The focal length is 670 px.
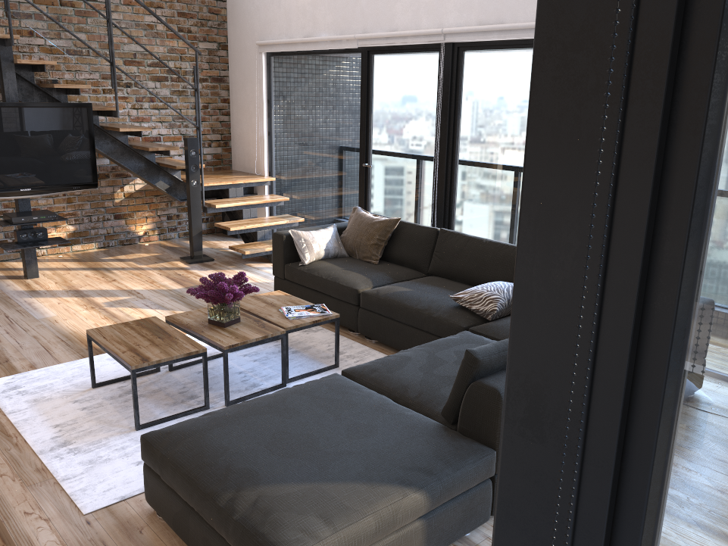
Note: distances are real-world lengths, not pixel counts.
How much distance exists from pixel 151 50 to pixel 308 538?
526 centimetres

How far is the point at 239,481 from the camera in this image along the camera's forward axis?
2295 millimetres

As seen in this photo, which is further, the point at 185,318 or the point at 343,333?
the point at 343,333

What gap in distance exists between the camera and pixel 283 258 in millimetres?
5274

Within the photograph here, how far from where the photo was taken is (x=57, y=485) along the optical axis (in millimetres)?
2896

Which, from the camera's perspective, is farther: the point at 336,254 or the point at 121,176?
the point at 121,176

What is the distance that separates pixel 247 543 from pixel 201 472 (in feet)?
1.28

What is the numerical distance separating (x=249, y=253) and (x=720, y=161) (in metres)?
6.00

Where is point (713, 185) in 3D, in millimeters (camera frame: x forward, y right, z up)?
(570, 299, 74)

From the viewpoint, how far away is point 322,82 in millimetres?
6597

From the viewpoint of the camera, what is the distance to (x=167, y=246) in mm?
7325

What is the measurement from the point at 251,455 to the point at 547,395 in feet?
6.32

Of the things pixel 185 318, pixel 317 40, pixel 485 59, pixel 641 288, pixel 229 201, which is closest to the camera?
pixel 641 288

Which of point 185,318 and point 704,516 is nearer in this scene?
point 704,516

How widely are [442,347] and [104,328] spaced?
1.88 meters

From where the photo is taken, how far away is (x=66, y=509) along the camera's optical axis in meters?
2.73

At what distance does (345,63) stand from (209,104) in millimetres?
2059

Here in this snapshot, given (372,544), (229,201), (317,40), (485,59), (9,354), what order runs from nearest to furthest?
(372,544) → (9,354) → (485,59) → (317,40) → (229,201)

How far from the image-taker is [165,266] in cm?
651

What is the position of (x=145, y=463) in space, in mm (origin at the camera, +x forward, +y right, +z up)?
(2678, -872, -761)

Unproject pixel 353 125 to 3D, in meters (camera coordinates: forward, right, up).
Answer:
(6.35, -0.10, 1.39)

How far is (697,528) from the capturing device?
628 millimetres

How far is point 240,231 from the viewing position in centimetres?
669
